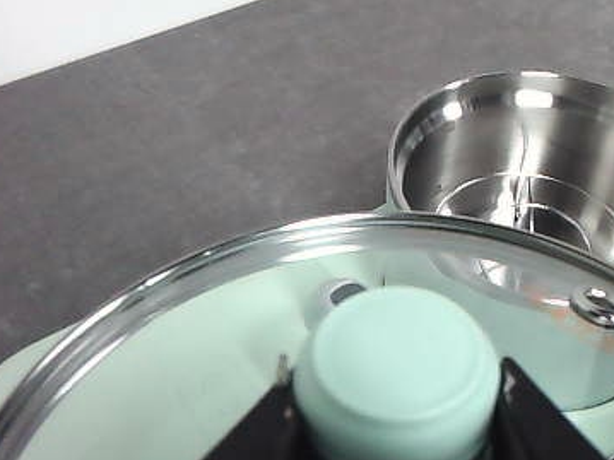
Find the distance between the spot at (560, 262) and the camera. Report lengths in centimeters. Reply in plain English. Looks like 17.9 cm.
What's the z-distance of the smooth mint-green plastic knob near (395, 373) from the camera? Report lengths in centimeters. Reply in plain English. About 10.8 cm from the camera.
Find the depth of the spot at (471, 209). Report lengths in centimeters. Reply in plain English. Around 41.2 cm.
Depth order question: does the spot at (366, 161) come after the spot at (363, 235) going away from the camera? Yes.
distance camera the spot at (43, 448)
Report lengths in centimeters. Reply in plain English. The camera is 33.3 cm from the spot at (43, 448).
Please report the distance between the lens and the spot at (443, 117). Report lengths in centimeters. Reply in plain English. 39.2 cm or so.
